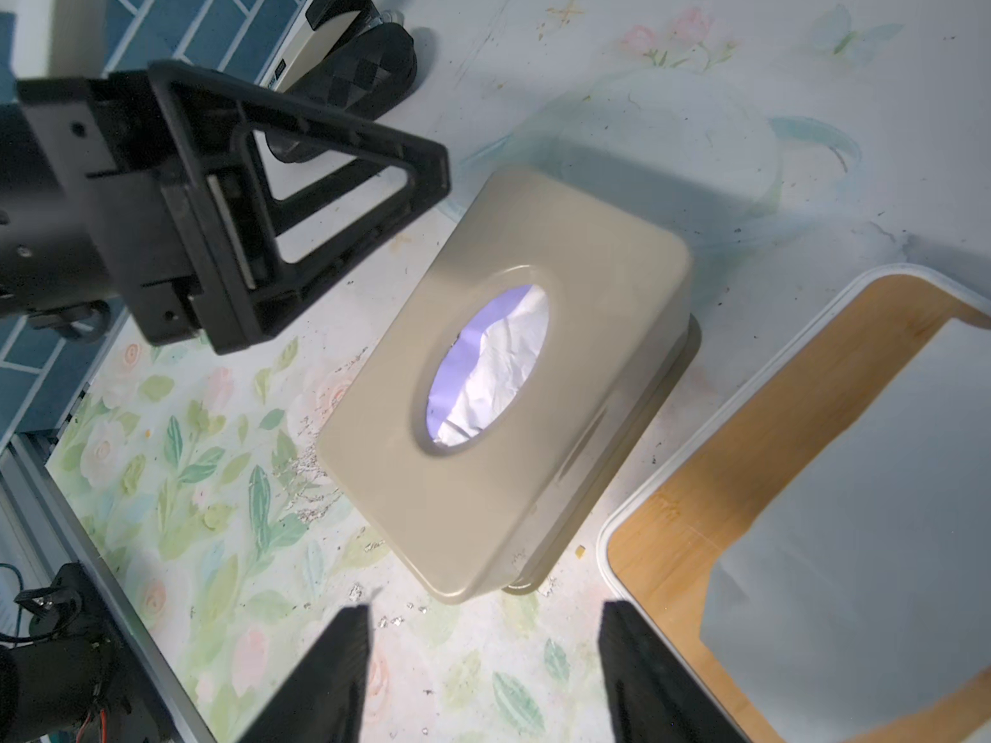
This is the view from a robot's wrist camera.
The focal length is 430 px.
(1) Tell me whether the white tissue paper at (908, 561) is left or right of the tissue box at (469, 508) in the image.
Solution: right
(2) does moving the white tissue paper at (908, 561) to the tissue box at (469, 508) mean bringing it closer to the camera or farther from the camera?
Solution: farther
